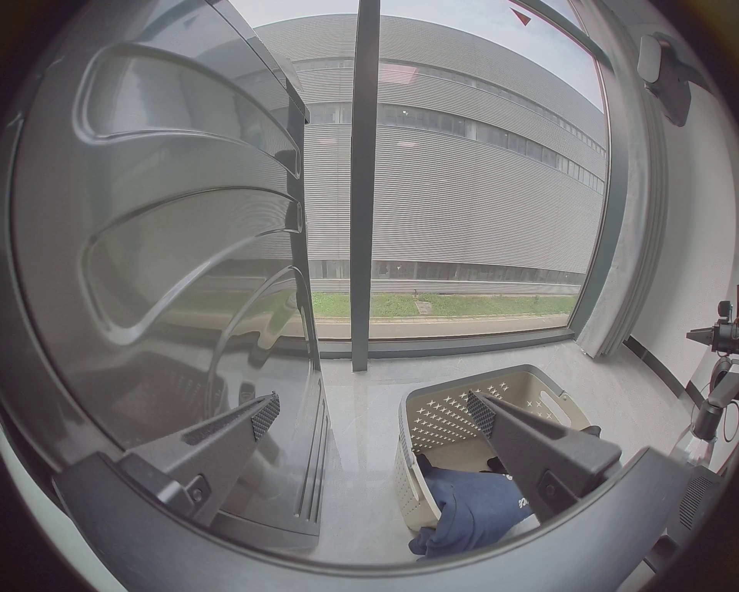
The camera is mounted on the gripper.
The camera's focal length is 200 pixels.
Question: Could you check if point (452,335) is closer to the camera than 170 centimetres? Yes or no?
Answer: Yes.

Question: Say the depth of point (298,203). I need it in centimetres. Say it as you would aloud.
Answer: Twenty-nine centimetres.

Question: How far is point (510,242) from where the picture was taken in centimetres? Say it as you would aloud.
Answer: Seventy-nine centimetres.

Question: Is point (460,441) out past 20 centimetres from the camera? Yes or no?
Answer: Yes.

